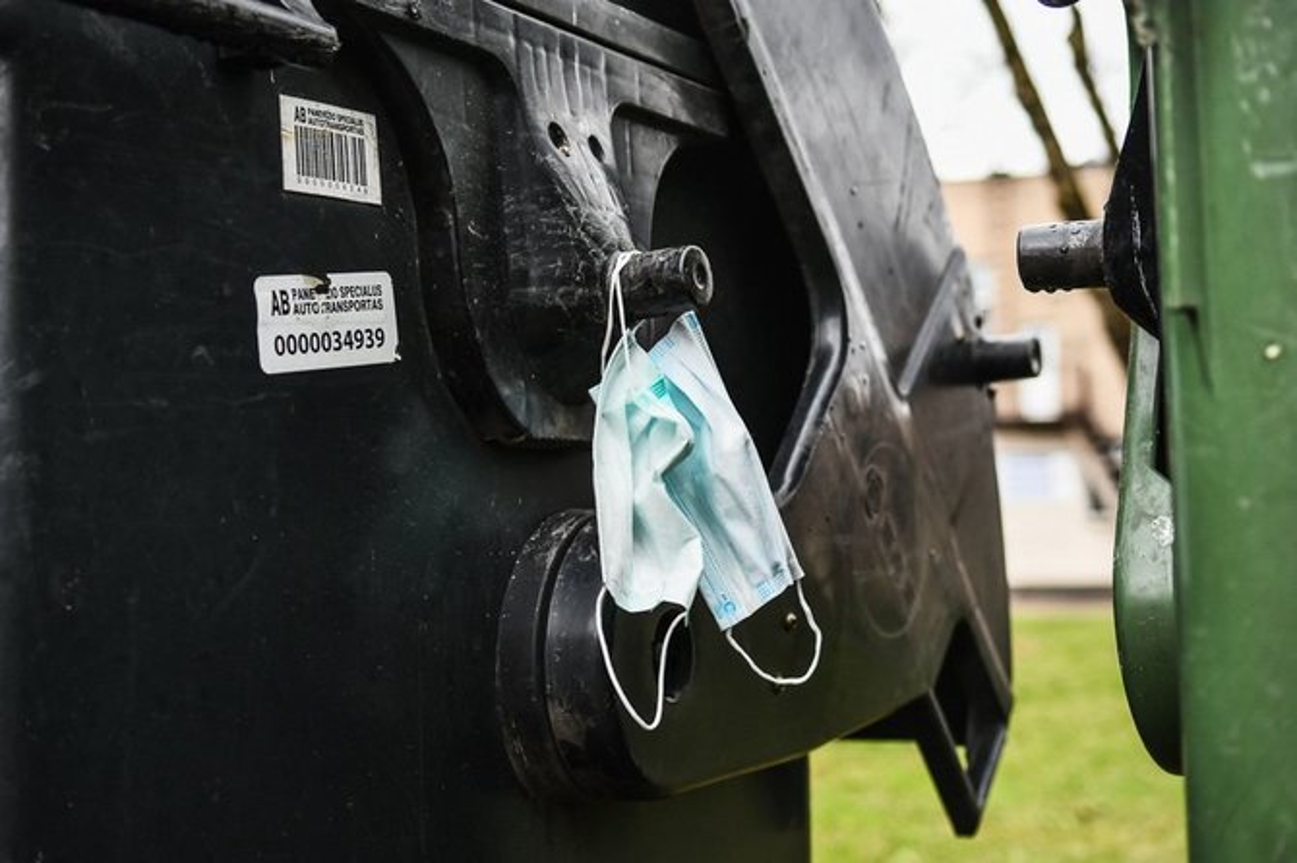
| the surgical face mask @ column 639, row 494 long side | 0.9 ft |
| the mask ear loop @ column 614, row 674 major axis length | 0.3 ft |
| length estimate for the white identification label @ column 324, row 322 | 0.3 ft |
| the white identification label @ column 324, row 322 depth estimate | 4.8 ft |
